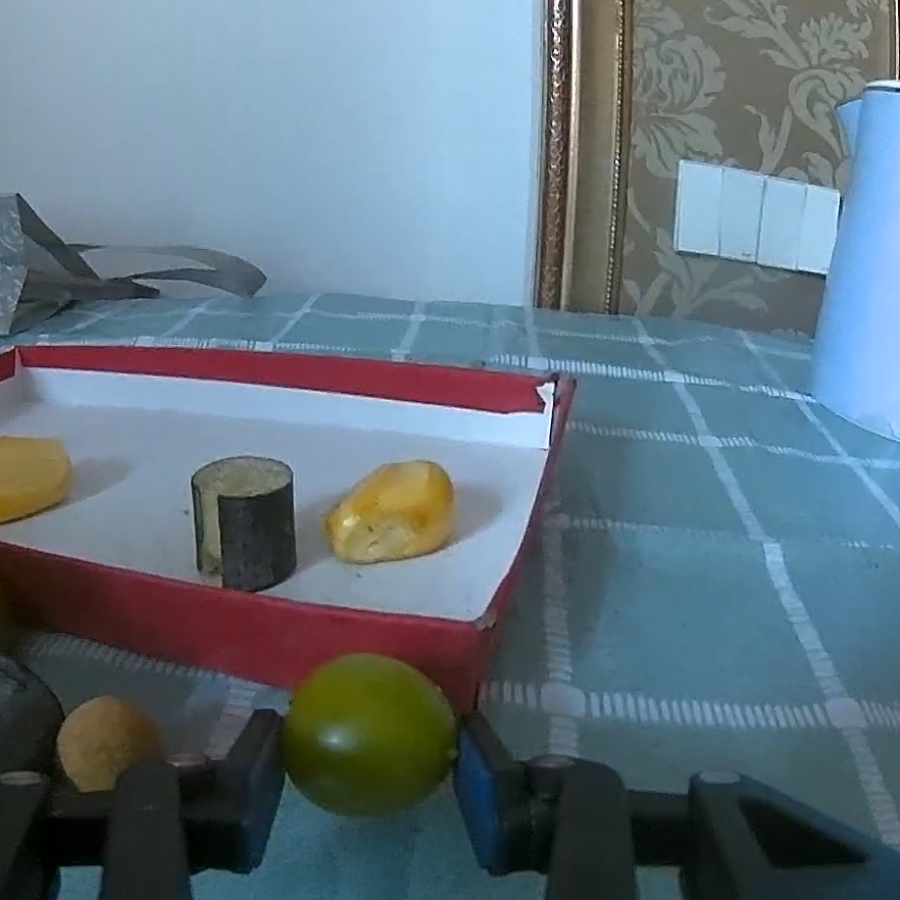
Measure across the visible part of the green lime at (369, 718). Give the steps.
Physical size ≈ 2.9 cm
Endpoints: (369, 654), (369, 815)
Apparent size = 815 − 654 = 161 px
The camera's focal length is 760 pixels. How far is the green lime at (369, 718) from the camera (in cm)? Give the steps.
Distance = focal length × physical size ÷ apparent size = 760 × 2.9 ÷ 161 = 13.7 cm
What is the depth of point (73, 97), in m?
0.726
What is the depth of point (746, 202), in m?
0.612
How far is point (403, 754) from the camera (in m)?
0.127
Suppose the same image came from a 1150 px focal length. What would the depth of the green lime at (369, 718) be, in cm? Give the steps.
Distance = focal length × physical size ÷ apparent size = 1150 × 2.9 ÷ 161 = 20.7 cm
